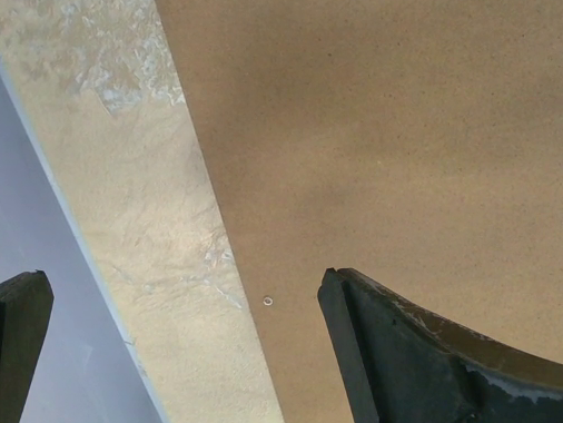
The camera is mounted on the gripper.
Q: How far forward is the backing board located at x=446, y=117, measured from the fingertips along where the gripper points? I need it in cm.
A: 5.9 centimeters
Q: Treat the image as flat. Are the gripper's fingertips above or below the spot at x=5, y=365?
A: above
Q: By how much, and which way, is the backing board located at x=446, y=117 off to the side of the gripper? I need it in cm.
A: 9.4 centimeters right
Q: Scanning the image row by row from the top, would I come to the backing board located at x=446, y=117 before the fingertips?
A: yes
